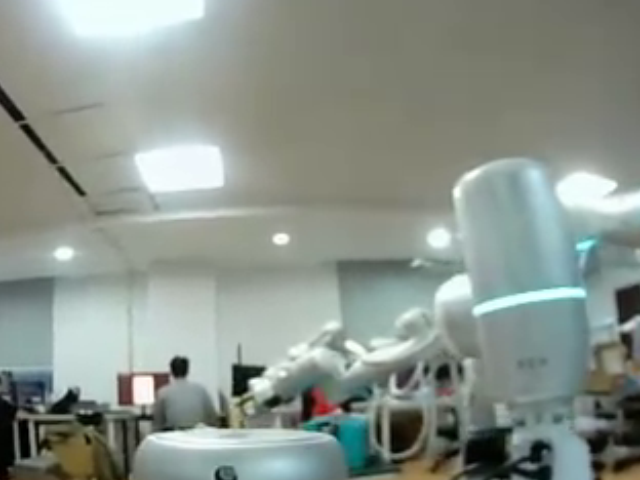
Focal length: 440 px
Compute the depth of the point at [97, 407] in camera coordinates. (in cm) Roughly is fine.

388 cm

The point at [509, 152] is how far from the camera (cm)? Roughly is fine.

320 cm

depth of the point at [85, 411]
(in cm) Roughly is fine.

377 cm

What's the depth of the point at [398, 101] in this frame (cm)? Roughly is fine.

261 cm

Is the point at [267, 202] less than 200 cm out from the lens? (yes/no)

no

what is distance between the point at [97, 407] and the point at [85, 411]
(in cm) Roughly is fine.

15 cm

